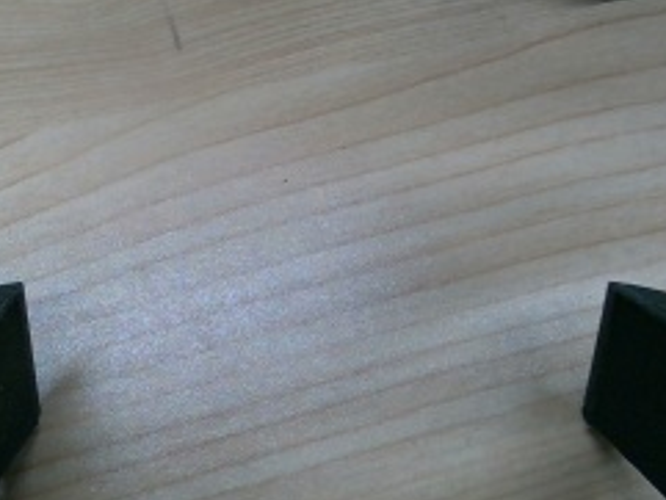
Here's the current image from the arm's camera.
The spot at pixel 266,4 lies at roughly 17.6 centimetres from the camera.
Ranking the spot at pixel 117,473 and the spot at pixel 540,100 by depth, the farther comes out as the spot at pixel 540,100.
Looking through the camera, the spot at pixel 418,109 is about 16.7 centimetres away.
